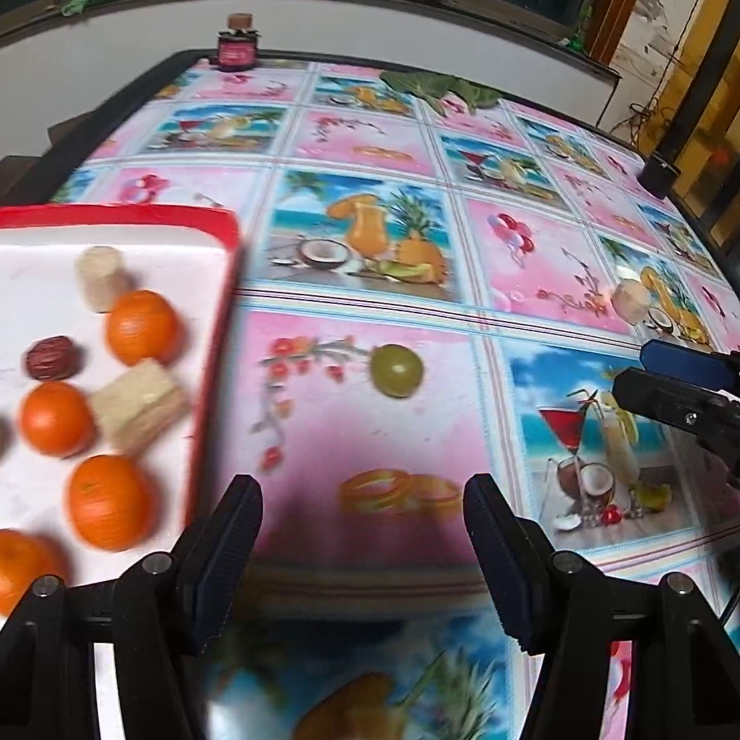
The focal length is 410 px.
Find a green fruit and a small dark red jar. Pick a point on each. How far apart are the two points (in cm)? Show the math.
Green fruit: at (396, 371), depth ≈ 20.5 cm
Small dark red jar: at (238, 47), depth ≈ 40.9 cm
Difference across the image ≈ 48.5 cm
Depth difference = 40.9 - 20.5 = 20.4 cm
Straight-line distance = sqrt(difference across the image^2 + depth difference^2) = sqrt(48.5^2 + 20.4^2) = 52.6 cm
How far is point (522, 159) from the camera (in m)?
0.403
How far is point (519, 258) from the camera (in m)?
0.283
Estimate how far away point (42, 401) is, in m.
0.127
